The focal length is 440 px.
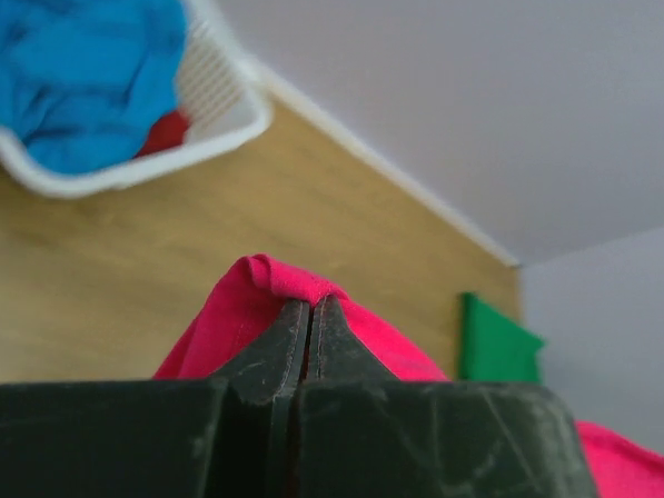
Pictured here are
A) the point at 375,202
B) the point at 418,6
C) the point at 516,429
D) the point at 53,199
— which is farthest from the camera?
the point at 375,202

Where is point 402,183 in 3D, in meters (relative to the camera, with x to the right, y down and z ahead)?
(0.128, -0.119, 0.799)

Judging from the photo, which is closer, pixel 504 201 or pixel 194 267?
pixel 194 267

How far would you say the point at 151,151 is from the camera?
0.448 meters

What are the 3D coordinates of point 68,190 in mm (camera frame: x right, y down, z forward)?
(-192, -42, 314)

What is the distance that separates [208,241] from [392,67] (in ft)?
1.228

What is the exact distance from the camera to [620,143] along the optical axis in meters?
0.699

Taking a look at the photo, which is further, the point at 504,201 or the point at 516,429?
the point at 504,201

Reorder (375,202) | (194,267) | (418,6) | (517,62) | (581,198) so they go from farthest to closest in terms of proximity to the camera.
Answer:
(581,198)
(375,202)
(517,62)
(418,6)
(194,267)

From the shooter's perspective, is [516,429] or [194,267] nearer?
[516,429]

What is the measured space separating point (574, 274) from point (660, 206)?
215 mm

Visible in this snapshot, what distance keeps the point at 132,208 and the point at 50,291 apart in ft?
0.378

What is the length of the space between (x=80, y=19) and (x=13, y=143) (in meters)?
0.133

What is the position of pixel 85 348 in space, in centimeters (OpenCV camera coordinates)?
(-21.9, 8.8, 38.1)

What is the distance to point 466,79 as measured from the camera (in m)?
0.639

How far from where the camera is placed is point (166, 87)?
44.7 centimetres

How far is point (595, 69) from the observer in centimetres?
59.5

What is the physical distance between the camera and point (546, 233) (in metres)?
0.943

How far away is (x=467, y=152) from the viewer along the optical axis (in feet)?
2.518

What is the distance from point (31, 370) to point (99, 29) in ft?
0.957

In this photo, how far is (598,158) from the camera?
734 mm

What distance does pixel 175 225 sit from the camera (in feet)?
1.561

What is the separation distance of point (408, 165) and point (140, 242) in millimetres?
526
